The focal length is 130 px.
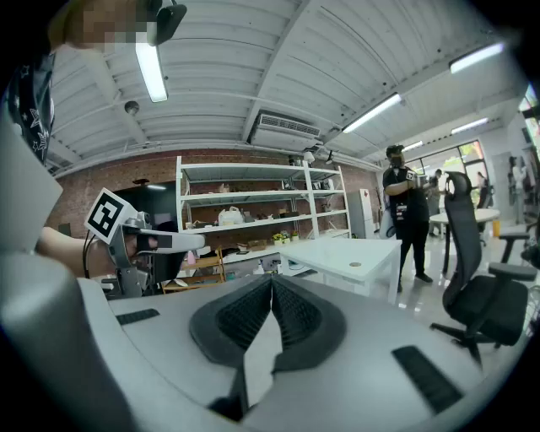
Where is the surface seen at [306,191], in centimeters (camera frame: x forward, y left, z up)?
(210.9, -58.4, 36.2)

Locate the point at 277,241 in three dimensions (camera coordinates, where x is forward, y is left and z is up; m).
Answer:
(2.019, -0.078, -0.460)

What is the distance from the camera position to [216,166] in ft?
5.207

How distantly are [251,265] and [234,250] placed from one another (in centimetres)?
47.5

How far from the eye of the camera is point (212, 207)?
2.095 meters

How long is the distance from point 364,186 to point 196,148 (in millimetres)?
5274

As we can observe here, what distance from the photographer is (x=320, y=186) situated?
8.366ft

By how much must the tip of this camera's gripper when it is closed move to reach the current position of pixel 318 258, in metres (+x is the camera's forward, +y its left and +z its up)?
(0.616, -0.287, -0.222)

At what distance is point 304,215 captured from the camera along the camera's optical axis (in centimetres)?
204.6

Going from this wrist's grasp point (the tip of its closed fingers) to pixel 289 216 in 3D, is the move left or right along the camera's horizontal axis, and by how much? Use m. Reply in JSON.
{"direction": "right", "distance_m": 0.276}

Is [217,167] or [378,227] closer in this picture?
[217,167]

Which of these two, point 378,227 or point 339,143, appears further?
point 378,227

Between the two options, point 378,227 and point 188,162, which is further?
point 378,227

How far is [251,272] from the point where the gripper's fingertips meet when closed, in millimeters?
2152

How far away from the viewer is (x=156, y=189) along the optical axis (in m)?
1.481

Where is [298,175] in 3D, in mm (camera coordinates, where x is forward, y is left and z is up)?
(2521, -531, 782)

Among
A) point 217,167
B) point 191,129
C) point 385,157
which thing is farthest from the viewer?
point 385,157

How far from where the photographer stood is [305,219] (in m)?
2.810

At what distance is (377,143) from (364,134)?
86.4cm

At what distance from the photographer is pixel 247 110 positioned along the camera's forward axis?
181.2 centimetres

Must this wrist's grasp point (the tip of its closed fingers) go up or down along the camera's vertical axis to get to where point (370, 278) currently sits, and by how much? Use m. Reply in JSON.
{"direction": "down", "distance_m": 0.223}

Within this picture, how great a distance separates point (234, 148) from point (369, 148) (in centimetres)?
414.8

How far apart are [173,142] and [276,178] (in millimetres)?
2139

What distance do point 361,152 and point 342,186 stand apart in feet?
7.908

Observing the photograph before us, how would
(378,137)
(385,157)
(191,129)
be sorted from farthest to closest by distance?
(385,157)
(378,137)
(191,129)

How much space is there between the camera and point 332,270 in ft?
1.789

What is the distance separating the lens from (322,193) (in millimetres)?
2476
